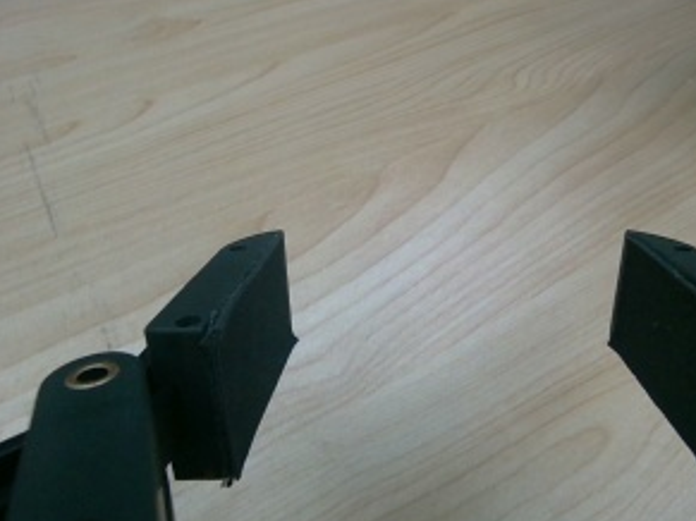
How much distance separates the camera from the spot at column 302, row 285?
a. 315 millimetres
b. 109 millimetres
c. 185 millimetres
c

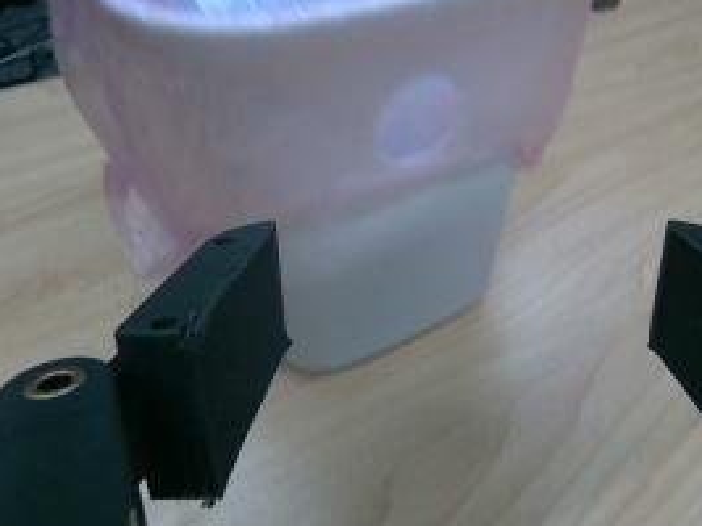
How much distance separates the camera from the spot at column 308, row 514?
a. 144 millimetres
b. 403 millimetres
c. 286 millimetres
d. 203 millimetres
d

